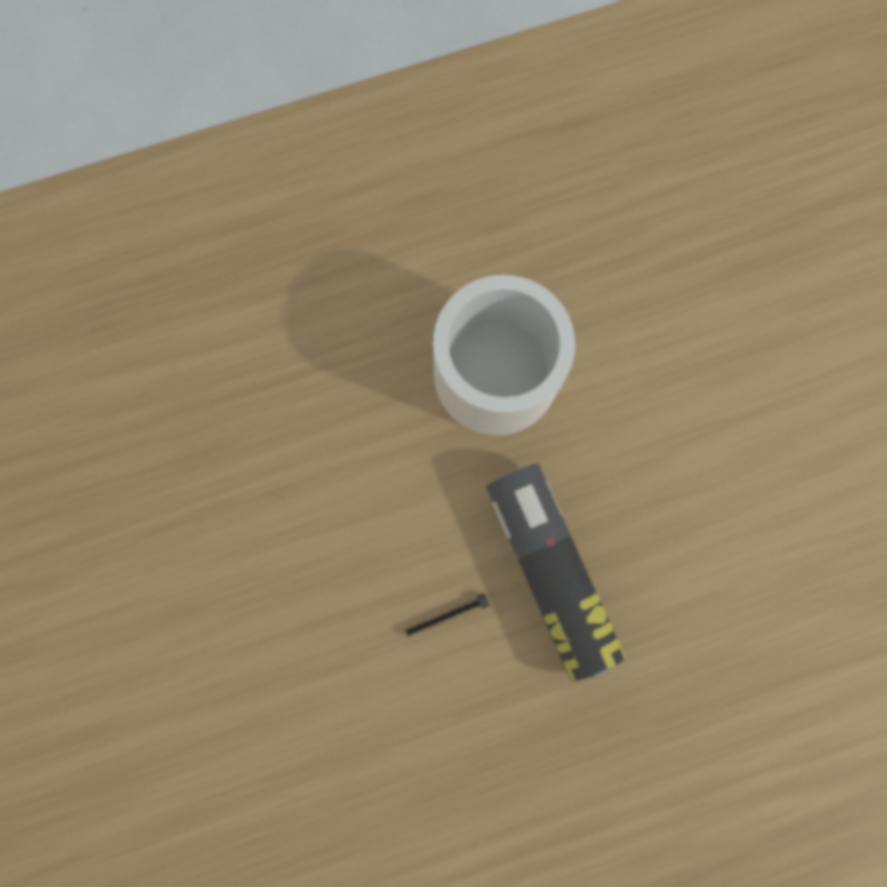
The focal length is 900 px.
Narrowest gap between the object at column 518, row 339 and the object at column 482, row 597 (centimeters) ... 5.1 centimeters
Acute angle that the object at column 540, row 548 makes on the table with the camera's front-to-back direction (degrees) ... 25 deg
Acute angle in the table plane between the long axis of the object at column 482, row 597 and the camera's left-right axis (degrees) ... 23 deg
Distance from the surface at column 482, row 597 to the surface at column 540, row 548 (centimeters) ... 2.6 centimeters
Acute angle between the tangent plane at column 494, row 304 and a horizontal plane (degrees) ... 90 deg
